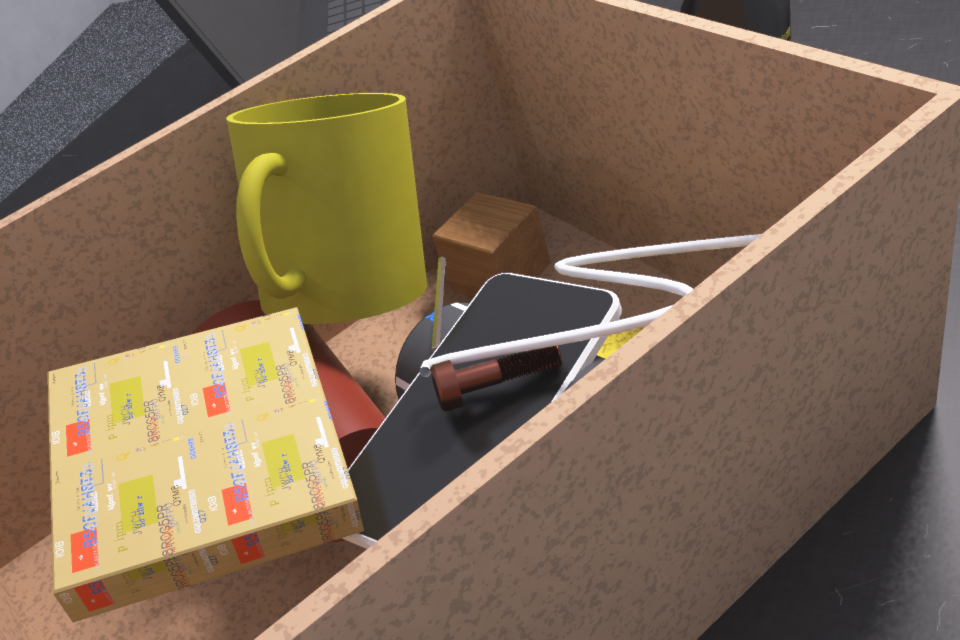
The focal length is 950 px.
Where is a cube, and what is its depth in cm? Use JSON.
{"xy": [491, 242], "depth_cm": 54.4}
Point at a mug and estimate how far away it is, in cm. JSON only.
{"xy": [329, 205], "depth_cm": 43.8}
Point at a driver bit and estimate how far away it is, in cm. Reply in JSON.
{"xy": [438, 304], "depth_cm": 45.4}
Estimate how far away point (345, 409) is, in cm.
43.5
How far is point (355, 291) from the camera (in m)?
0.455
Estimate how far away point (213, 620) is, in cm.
45.6
